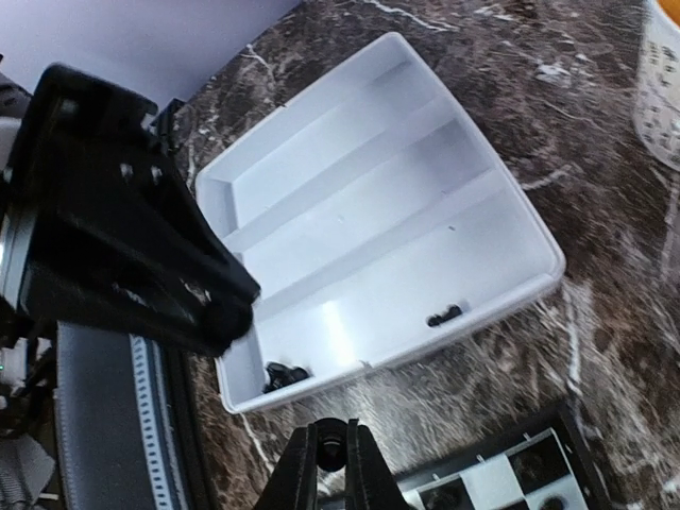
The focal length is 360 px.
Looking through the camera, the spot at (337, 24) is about 0.417 metres away.
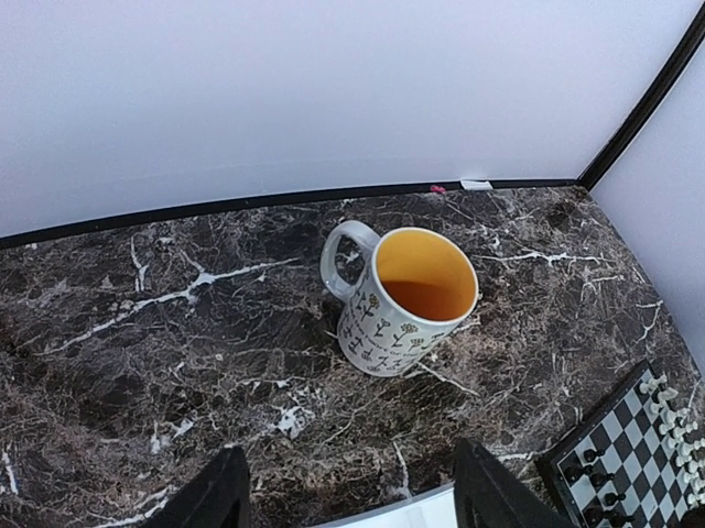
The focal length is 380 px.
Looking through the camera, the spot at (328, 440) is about 0.302 metres away.
